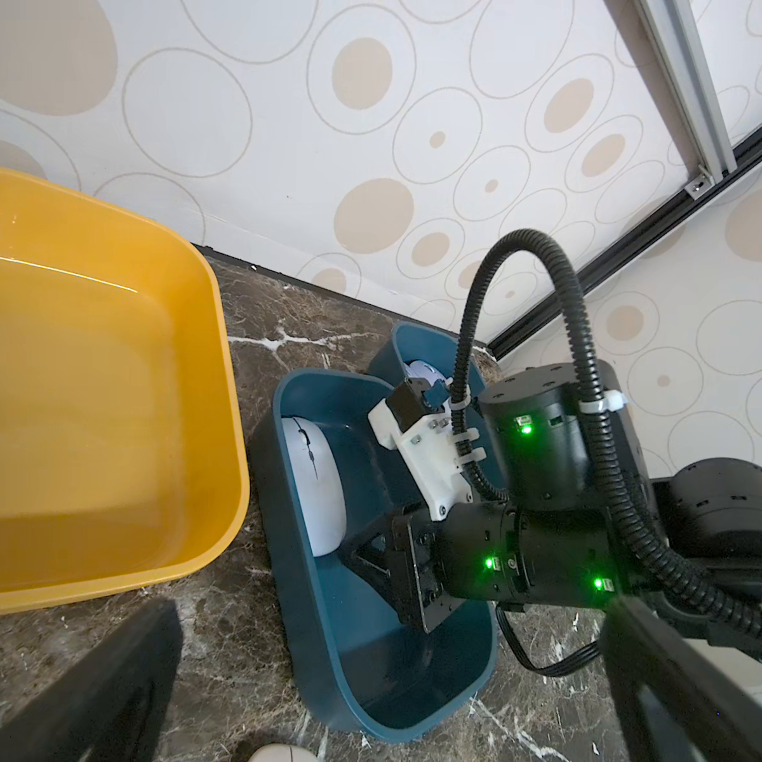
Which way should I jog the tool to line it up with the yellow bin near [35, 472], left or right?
Pretty sure it's left.

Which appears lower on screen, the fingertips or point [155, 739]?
In the shot, point [155, 739] appears lower than the fingertips.

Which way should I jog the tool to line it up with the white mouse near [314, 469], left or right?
Pretty sure it's left.

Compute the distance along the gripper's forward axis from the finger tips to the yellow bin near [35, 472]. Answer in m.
Around 0.134 metres to go.

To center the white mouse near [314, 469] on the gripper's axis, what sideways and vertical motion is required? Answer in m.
The gripper should go 0.059 metres to the left and 0.129 metres down.

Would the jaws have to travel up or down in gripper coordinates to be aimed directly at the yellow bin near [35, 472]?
For pointing at the yellow bin near [35, 472], the required vertical shift in the tool frame is down.

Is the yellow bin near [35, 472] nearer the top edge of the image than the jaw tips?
Yes.

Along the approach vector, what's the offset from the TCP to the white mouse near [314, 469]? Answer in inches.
8.6 inches or so.

